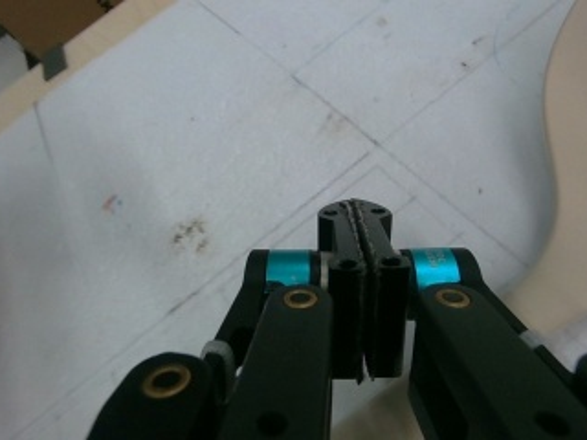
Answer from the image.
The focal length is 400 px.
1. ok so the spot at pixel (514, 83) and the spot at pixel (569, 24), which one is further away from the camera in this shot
the spot at pixel (514, 83)
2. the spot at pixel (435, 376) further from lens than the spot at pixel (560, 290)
no
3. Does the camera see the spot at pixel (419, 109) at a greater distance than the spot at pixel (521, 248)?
yes
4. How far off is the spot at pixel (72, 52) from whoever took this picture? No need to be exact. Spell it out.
three hundred twenty-two millimetres
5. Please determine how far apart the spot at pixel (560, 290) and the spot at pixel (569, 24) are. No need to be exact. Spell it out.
seventy-five millimetres
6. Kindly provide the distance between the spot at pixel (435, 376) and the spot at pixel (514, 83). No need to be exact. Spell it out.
one hundred seventeen millimetres
